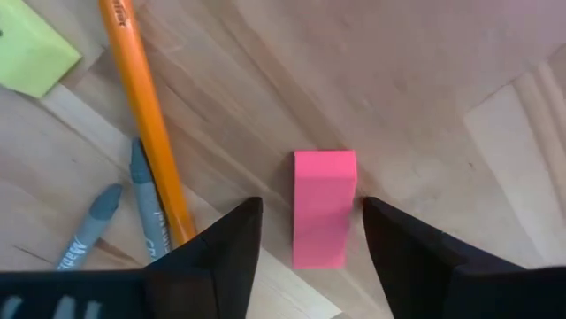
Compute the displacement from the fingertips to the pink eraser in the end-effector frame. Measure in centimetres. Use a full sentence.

Reaching the pink eraser means the fingers travel 0.3cm to the right, 0.2cm down and 0.4cm back.

